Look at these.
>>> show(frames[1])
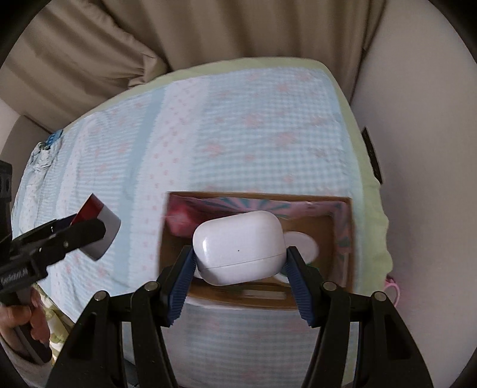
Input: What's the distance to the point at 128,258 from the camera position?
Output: 39.7 centimetres
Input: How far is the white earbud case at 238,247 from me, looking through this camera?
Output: 10.5 centimetres
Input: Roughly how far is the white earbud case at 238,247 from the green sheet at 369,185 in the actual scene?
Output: 39.0 centimetres
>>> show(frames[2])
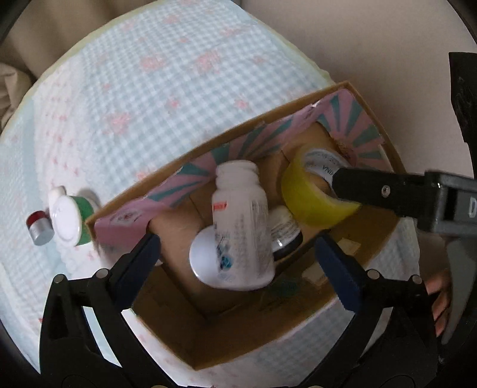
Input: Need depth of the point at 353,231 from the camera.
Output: 18.3 centimetres
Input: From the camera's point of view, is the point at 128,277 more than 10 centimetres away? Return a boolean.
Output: false
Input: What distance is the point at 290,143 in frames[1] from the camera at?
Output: 39.4 centimetres
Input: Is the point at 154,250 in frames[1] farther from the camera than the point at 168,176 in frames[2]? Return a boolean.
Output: true
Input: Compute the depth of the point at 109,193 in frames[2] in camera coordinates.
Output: 21.0 centimetres
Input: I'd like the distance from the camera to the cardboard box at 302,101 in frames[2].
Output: 14.7 centimetres
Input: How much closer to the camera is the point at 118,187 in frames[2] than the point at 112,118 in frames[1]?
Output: 36.6 centimetres
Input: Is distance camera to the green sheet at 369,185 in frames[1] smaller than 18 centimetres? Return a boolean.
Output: false
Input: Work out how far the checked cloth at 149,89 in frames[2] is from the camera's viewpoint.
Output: 23.5 centimetres
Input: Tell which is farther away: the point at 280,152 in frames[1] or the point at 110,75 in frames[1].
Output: the point at 110,75 in frames[1]
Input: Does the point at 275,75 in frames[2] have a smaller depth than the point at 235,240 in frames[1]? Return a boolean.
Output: false
